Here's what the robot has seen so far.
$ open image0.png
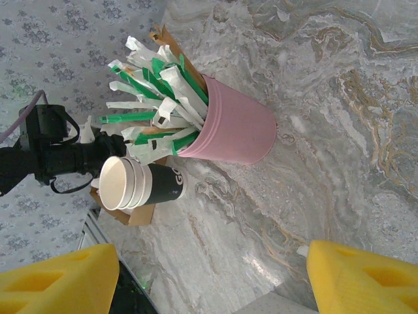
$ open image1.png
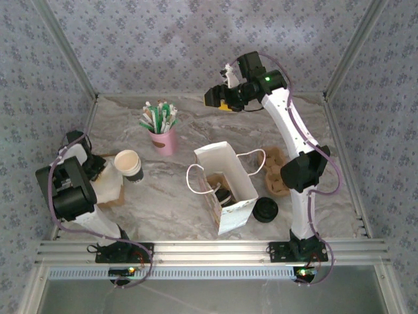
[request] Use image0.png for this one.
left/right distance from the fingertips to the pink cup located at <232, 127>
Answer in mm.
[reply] Close to 27 mm right.
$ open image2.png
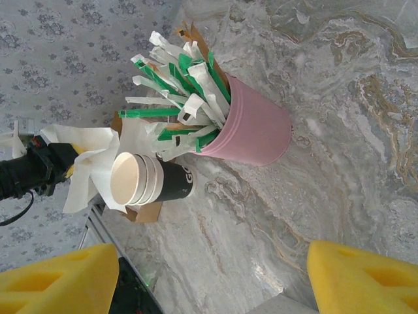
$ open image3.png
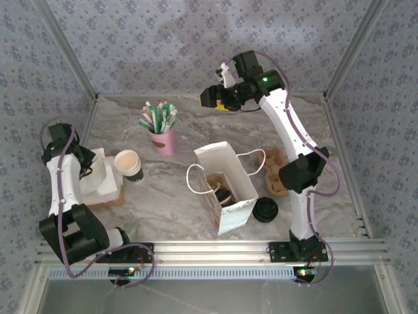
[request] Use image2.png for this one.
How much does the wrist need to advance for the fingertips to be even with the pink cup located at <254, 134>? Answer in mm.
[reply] The pink cup located at <254, 134>: 229 mm.
